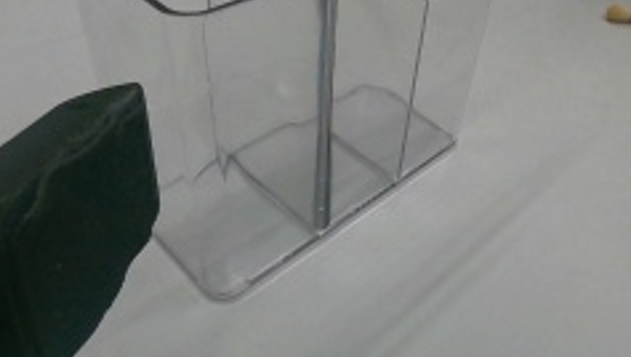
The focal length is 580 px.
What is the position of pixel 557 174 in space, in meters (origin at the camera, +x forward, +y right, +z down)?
(0.236, 0.103, -0.002)

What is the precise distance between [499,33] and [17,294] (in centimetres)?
30.8

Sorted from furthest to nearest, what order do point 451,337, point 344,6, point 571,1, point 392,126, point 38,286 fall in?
point 571,1 → point 392,126 → point 451,337 → point 344,6 → point 38,286

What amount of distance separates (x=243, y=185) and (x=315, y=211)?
3.9 cm

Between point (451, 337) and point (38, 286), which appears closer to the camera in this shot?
point (38, 286)

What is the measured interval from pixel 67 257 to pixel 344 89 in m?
0.109

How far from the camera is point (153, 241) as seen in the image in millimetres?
208

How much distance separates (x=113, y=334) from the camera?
18.2cm

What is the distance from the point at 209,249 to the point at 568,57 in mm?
235

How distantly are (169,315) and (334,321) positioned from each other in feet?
0.167

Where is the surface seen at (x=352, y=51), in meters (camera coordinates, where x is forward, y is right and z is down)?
(0.161, 0.011, -0.036)

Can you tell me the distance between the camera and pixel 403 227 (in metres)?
0.214

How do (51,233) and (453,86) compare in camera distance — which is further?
(453,86)

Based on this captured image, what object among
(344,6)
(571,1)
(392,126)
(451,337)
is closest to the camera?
(344,6)

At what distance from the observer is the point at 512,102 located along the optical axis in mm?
273

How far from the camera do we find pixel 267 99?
149mm

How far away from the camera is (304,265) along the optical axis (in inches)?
7.90

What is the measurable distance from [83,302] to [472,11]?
0.162m

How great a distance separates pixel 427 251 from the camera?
0.205 metres

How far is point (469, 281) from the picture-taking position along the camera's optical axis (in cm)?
19.6

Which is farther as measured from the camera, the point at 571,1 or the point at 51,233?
the point at 571,1

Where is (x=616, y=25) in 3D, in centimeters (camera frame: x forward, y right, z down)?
(33.8, 18.8, -9.5)

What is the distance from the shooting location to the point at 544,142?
0.824ft
